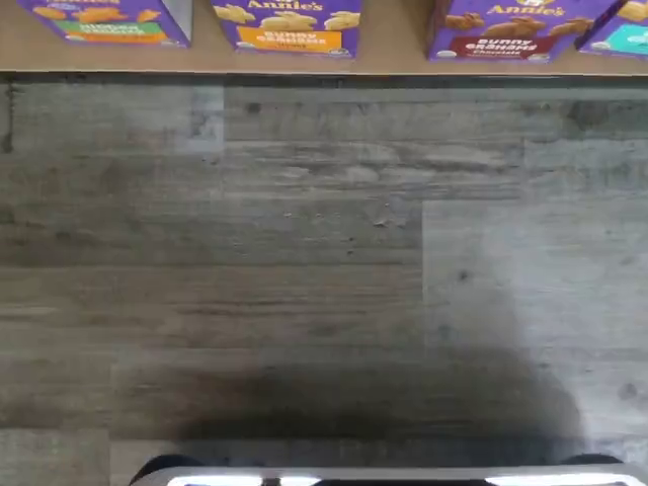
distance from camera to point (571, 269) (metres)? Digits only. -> 0.760
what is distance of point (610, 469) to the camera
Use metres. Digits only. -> 0.495
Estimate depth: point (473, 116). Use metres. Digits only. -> 0.764
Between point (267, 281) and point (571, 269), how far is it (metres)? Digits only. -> 0.378
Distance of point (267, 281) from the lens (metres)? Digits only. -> 0.761
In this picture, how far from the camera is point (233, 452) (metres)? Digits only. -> 0.757
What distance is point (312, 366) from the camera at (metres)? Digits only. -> 0.759
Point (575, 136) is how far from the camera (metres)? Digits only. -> 0.762
